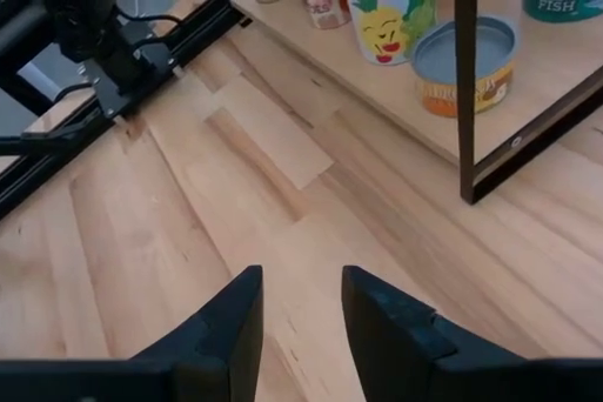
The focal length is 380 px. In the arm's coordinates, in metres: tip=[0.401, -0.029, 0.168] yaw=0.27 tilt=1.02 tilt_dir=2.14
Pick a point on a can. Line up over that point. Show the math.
Can: pixel (393, 21)
Where the gripper would land: (406, 385)
Gap right in the image ≈ 0.049 m (measured in the arm's xy plane; from this camera angle, the point appears left of the landing spot)
Gap up in the image ≈ 0.229 m
Image right, in the arm's axes = (cos(yaw), sin(yaw)) = (cos(0.27), sin(0.27)) = (0.964, 0.267)
Image up, in the arm's axes = (-sin(yaw), cos(yaw)) = (-0.267, 0.964)
Move = gap right · image right + gap up · image up = 0.049 · (0.964, 0.267) + 0.229 · (-0.267, 0.964) = (-0.014, 0.234) m
Goal = tip + move = (0.401, -0.029) + (-0.014, 0.234) = (0.387, 0.205) m
Distance to move = √((-0.014)² + 0.234²) = 0.234 m
Lined up before moving (within 0.02 m)? 0.234 ≥ 0.02, so no
